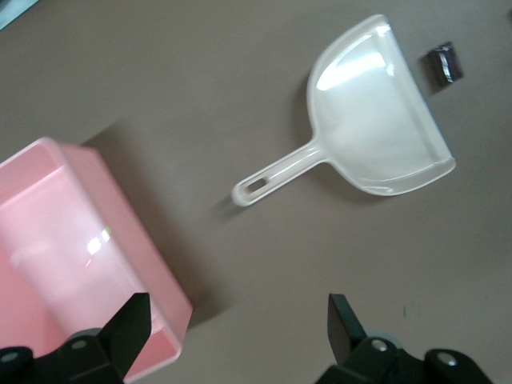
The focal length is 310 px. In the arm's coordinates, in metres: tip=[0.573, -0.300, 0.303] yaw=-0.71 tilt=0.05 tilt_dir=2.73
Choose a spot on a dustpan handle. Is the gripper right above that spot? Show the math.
Dustpan handle: at (253, 188)
Spot straight below the gripper: (262, 215)
Error right in the picture ~ -0.012 m
Error up in the picture ~ 0.042 m
Picture right, in the arm's axes = (cos(yaw), sin(yaw)) = (cos(-0.71), sin(-0.71)) = (0.758, -0.652)
Picture up, in the arm's axes = (-sin(yaw), cos(yaw)) = (0.652, 0.758)
Move = error right * picture right + error up * picture up = -0.012 * (0.758, -0.652) + 0.042 * (0.652, 0.758) = (0.018, 0.040) m
Target = tip + move = (0.573, -0.300) + (0.018, 0.040) = (0.591, -0.260) m
Length of the move = sqrt(0.018**2 + 0.040**2) = 0.044 m
Lined up (within 0.02 m)? 0.044 >= 0.02, so no
